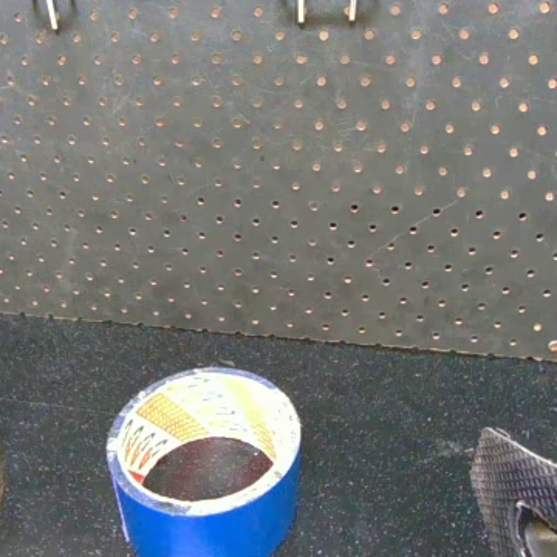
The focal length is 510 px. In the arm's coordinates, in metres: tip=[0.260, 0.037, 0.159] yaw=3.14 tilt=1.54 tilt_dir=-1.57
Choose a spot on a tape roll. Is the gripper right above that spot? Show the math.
Tape roll: pixel (205, 461)
Where the gripper would land: below the picture
Error right in the picture ≈ -0.024 m
Error up in the picture ≈ 0.122 m
Picture right, in the arm's axes = (cos(yaw), sin(yaw)) = (cos(3.14), sin(3.14)) = (-1.000, 0.002)
Picture up, in the arm's axes = (-sin(yaw), cos(yaw)) = (-0.002, -1.000)
Move = error right × picture right + error up × picture up = -0.024 × (-1.000, 0.002) + 0.122 × (-0.002, -1.000) = (0.024, -0.122) m
Goal = tip + move = (0.260, 0.037) + (0.024, -0.122) = (0.284, -0.085) m
Distance to move = √(0.024² + (-0.122)²) = 0.124 m
Lined up (within 0.02 m)? 0.124 ≥ 0.02, so no
